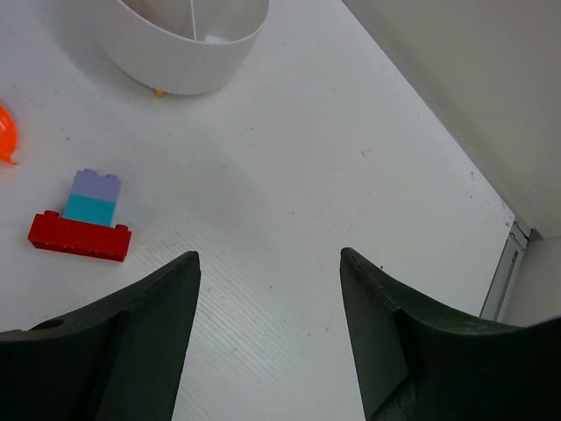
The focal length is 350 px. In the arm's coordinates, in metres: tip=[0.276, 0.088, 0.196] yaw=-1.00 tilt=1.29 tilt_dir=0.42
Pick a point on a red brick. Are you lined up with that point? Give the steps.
Red brick: at (79, 237)
Where the gripper would land, going straight down: (181, 303)
Offset right in the image ≈ -0.083 m
Offset up in the image ≈ 0.039 m
Image right, in the arm's axes = (cos(yaw), sin(yaw)) = (cos(-1.00), sin(-1.00)) = (0.540, -0.841)
Image up, in the arm's axes = (-sin(yaw), cos(yaw)) = (0.841, 0.540)
Move = offset right * image right + offset up * image up = -0.083 * (0.540, -0.841) + 0.039 * (0.841, 0.540) = (-0.012, 0.091) m
Goal = tip + move = (0.276, 0.088) + (-0.012, 0.091) = (0.264, 0.179) m
Distance to move = sqrt((-0.012)^2 + 0.091^2) = 0.092 m
Lined up (within 0.02 m)? 0.092 >= 0.02, so no
